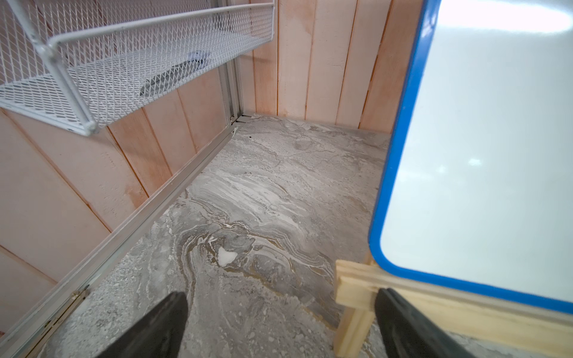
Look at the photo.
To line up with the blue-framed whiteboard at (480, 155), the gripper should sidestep right.
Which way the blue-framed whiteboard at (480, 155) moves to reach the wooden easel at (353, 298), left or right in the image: left.
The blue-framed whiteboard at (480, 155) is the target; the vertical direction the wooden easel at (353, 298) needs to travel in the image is up.
